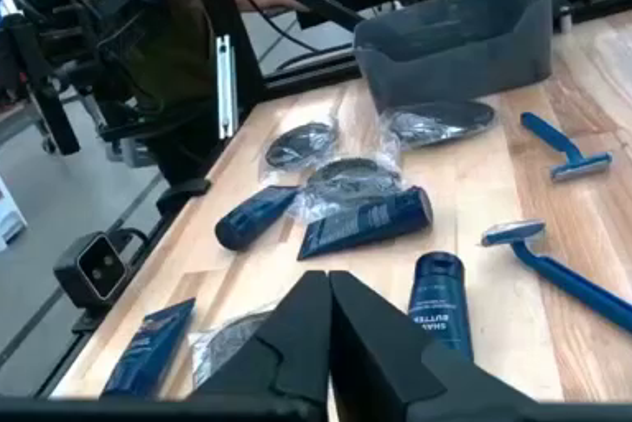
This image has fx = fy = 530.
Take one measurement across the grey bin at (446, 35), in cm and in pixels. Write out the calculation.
Actual size ≈ 19.0 cm
Edges: (360, 69), (552, 21)
Apparent size = √((552 − 360)² + (69 − 21)²) = 198 px
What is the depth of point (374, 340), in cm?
7.4
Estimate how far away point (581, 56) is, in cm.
55.5
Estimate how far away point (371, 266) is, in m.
0.374
